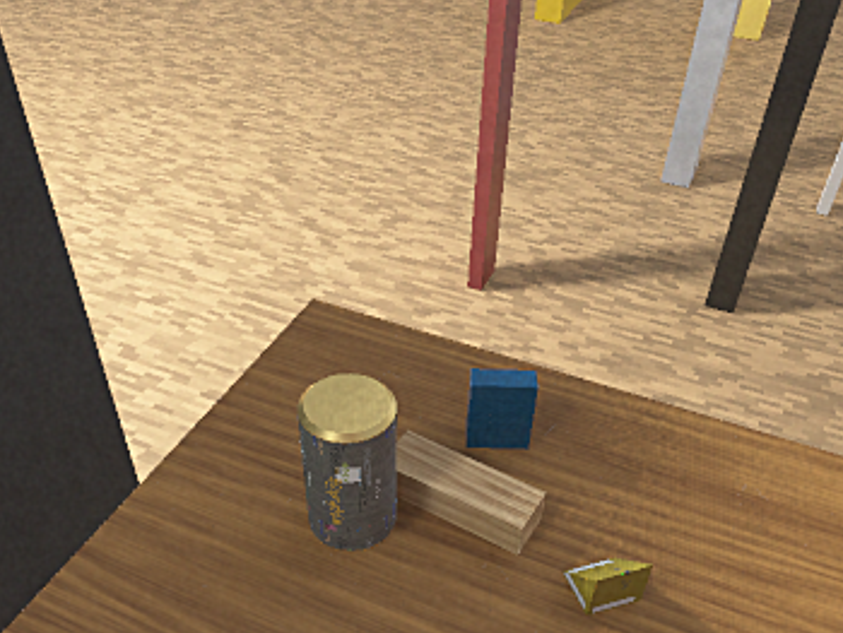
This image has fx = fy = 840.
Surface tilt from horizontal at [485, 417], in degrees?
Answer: 90 degrees
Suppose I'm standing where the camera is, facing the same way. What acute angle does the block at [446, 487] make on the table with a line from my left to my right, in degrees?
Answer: 31 degrees
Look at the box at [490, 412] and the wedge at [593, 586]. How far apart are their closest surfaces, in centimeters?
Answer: 11.8 cm
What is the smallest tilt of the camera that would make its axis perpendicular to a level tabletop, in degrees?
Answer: 53 degrees
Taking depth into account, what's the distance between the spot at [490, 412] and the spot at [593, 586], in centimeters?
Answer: 16.7 cm
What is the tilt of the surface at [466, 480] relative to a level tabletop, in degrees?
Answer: 0 degrees
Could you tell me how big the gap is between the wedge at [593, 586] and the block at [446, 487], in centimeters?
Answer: 3.4 cm
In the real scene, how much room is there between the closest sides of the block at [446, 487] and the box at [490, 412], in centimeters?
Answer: 3.4 cm
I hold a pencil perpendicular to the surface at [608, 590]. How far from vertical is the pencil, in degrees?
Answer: 89 degrees
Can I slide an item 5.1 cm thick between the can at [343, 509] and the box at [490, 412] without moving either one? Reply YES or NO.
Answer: YES
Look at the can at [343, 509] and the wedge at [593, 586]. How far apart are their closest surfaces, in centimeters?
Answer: 12.7 cm
